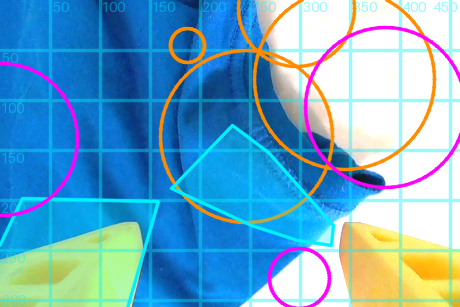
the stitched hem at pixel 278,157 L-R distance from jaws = Right 1.9 cm.
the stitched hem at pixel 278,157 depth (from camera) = 15.0 cm.
